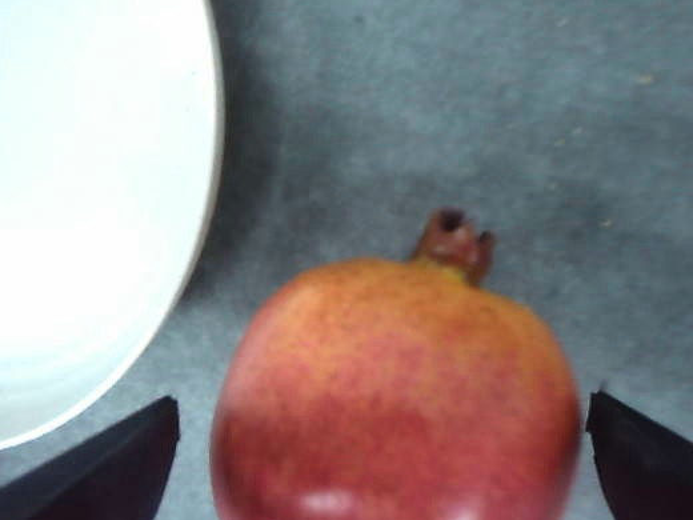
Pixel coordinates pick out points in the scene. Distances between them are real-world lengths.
Compute the norm of the vector from point (171, 98) to point (491, 355). No need to be exact.
=> I'd say 5 inches.
What's the camera depth reading for the pomegranate at (400, 419)? No need to be exact.
=> 4 inches or so.
What's nearer the camera in this picture, point (171, 98) or point (348, 496)?
=> Point (348, 496) is closer.
The pomegranate at (400, 419) is how far from point (485, 96)? No need to be exact.
=> ~4 inches
How much is the distance from point (348, 496) to point (664, 4)? No need to be exact.
=> approx 5 inches
Please tell me whether point (189, 348) or point (664, 4) is farther from the camera.
=> Point (189, 348) is the more distant one.
